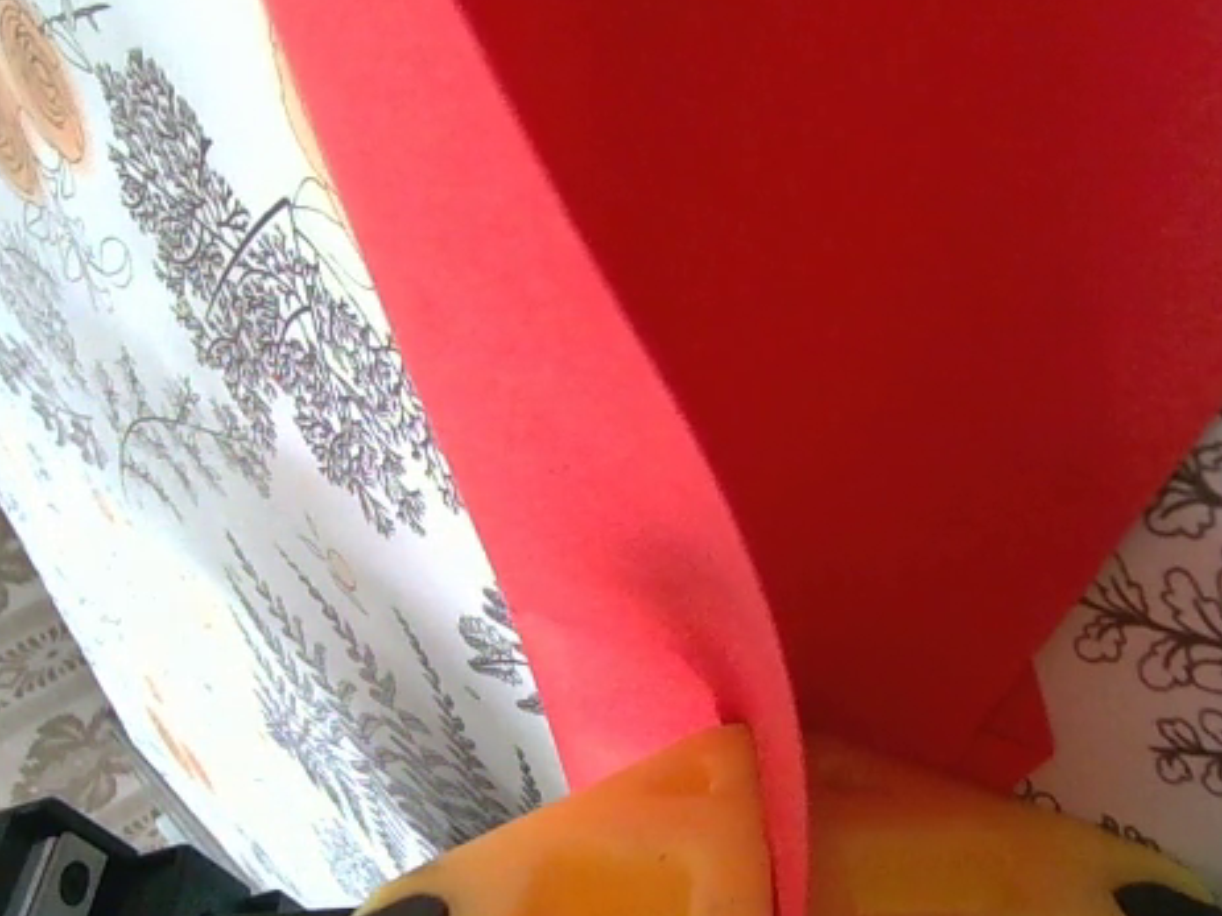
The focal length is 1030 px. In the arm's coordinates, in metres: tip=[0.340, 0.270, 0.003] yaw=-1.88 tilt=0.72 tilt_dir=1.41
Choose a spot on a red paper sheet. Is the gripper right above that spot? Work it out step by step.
Red paper sheet: at (845, 141)
Where the gripper would land: (785, 767)
Offset right in the image ≈ 0.012 m
Offset up in the image ≈ 0.062 m
Image right, in the arm's axes = (cos(yaw), sin(yaw)) = (cos(-1.88), sin(-1.88)) = (-0.304, -0.953)
Image up, in the arm's axes = (-sin(yaw), cos(yaw)) = (0.953, -0.304)
Move = offset right × image right + offset up × image up = 0.012 × (-0.304, -0.953) + 0.062 × (0.953, -0.304) = (0.055, -0.030) m
New position = tip + move = (0.340, 0.270) + (0.055, -0.030) = (0.395, 0.240) m
Distance to move = √(0.055² + (-0.030)²) = 0.063 m
Lined up (within 0.02 m)? 0.063 ≥ 0.02, so no
